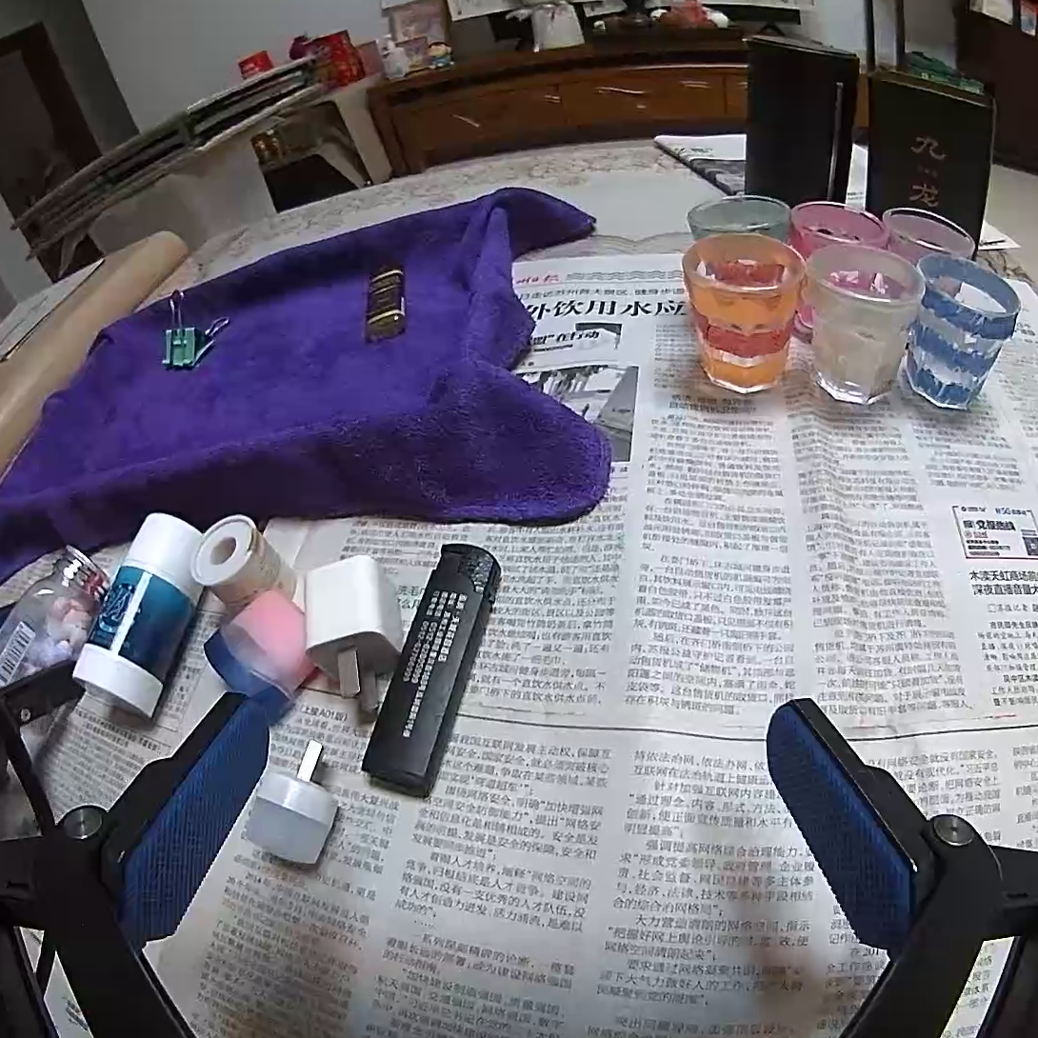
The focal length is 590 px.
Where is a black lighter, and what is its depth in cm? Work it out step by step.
Pixel: (434, 667)
Edge pixels: (399, 657), (469, 680)
Span in the image = √((469 − 399)² + (680 − 657)²) = 74 px
True span ≈ 2.2 cm
Distance = focal length × true span ÷ span in the image = 590 × 2.2 ÷ 74 = 17.5 cm
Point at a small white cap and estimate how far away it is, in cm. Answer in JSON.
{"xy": [122, 680], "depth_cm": 16.7}
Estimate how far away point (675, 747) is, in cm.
14.7
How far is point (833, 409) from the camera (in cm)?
20.8
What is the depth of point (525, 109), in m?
1.63
